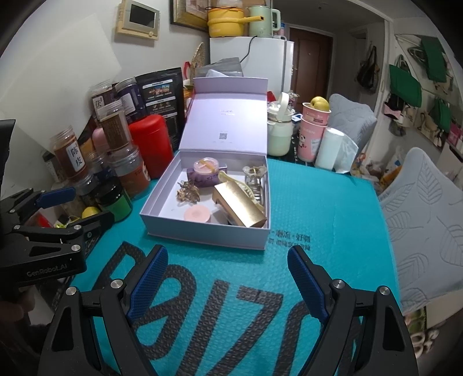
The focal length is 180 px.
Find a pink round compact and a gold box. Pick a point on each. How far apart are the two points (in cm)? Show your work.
Pink round compact: at (198, 213), depth ≈ 32.8 cm
Gold box: at (229, 195), depth ≈ 31.0 cm
Offset across the image ≈ 6.6 cm
Depth offset = 32.8 - 31.0 = 1.8 cm
Straight-line distance = √(offset across the image² + depth offset²) = √(6.6² + 1.8²) = 6.8 cm
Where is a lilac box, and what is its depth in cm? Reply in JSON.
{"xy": [225, 128], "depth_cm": 44.2}
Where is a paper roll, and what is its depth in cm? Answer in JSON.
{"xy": [332, 140], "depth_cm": 41.8}
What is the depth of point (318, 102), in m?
0.39
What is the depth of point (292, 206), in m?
0.37
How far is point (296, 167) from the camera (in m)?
0.47
